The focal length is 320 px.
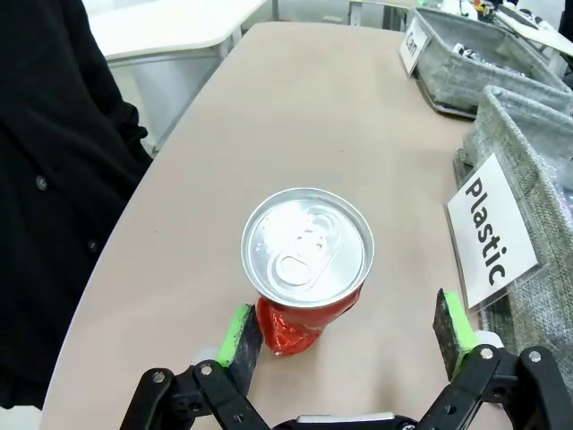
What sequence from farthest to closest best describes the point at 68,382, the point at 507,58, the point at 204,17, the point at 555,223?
1. the point at 204,17
2. the point at 507,58
3. the point at 68,382
4. the point at 555,223

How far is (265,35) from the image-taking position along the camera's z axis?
59.0 centimetres

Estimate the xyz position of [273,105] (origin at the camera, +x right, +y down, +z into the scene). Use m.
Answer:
(-0.017, -0.150, 0.407)

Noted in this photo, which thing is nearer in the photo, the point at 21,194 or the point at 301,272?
the point at 301,272

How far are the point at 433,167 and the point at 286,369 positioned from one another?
0.256m

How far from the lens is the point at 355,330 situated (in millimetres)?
220

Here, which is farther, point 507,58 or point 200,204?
point 507,58

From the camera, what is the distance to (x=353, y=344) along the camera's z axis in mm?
213

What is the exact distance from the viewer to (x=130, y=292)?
242 millimetres

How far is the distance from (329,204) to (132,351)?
0.614 feet

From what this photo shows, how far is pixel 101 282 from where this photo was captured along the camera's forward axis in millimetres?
247

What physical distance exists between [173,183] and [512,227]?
30.9 centimetres

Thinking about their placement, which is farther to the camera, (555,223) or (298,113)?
(298,113)

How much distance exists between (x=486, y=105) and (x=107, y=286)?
1.242ft

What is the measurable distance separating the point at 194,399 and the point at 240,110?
37.2 cm

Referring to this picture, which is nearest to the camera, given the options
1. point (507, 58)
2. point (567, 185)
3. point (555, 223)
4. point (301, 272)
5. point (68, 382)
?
point (301, 272)

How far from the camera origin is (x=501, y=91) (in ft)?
0.865

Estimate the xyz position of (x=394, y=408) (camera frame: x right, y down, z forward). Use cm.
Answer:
(7.1, 12.5, 18.2)

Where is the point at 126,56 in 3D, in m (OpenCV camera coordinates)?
(-0.382, -0.389, 0.643)

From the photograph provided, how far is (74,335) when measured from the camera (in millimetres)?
215

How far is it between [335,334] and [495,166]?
18.5cm

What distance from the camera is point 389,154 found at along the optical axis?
0.339 m

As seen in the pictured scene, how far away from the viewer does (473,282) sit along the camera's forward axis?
0.222 metres
